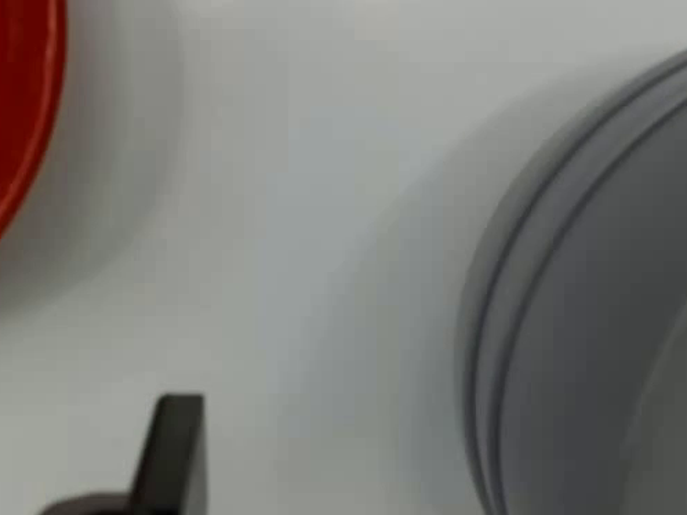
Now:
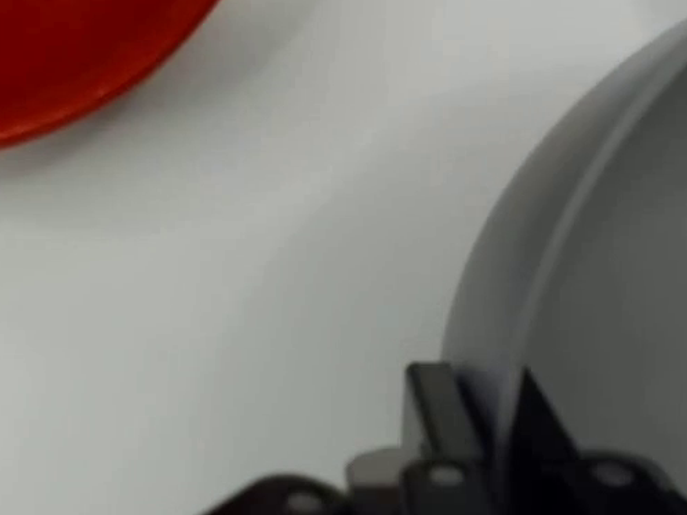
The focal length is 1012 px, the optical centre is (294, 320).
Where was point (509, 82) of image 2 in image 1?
[267, 371]
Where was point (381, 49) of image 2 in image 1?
[155, 315]
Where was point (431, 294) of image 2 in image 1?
out of view
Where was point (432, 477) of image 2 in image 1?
on the gripper
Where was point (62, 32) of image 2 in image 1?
out of view
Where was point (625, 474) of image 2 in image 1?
on the gripper
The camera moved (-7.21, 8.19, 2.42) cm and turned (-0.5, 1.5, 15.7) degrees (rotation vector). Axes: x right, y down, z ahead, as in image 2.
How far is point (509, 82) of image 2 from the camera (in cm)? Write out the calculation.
Same point in image 1: (267, 371)
Lens distortion: small
Without the rotation = (267, 371) rotated by (0.5, -1.5, -15.7) degrees = (254, 371)
Parallax in y = 371 − 82 = 289 px
Pixels from centre = 371 − 320 = 51 px
Depth = (focal length × move down − pixels from centre × move ahead) / parallax = (1012 × 8.19 − 51 × 2.42) / 289 = (8288.28 − 123.42) / 289 = 8164.86 / 289 = 28.3 cm
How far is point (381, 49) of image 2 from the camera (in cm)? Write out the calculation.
Same point in image 1: (155, 315)
Lens distortion: small
Without the rotation = (155, 315) rotated by (0.5, -1.5, -15.7) degrees = (131, 348)
Parallax in y = 348 − 49 = 299 px
Pixels from centre = 348 − 320 = 28 px
Depth = (focal length × move down − pixels from centre × move ahead) / parallax = (1012 × 8.19 − 28 × 2.42) / 299 = (8288.28 − 67.76) / 299 = 8220.52 / 299 = 27.5 cm
